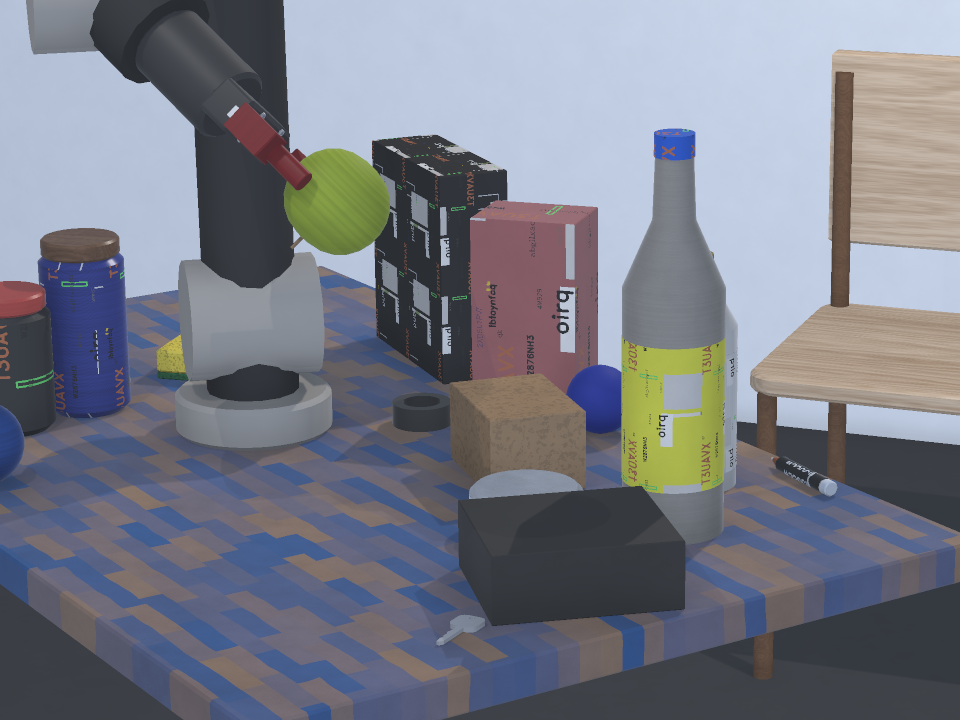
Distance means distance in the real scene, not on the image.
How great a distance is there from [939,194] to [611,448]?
2040 mm

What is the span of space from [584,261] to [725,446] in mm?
257

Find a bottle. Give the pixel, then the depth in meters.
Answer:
(675,354), 2.064 meters

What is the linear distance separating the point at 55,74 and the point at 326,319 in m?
3.099

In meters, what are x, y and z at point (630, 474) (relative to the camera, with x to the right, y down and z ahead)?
(0.111, 0.084, 2.109)

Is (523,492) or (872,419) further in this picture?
(872,419)

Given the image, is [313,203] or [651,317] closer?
[313,203]

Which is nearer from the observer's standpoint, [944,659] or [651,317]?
[651,317]

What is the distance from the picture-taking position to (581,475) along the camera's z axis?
222.6 cm

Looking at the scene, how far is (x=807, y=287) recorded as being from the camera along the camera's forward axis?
5202mm

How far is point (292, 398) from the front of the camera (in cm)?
235.2

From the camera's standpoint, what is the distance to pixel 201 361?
232.0 cm

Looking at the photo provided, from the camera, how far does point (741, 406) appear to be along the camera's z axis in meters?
5.315

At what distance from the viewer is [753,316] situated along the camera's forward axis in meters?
5.258

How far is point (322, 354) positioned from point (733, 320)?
1.165ft

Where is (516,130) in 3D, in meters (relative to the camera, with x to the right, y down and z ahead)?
(0.068, -0.428, 5.339)

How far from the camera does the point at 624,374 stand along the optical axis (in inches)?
82.57

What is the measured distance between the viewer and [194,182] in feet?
18.475
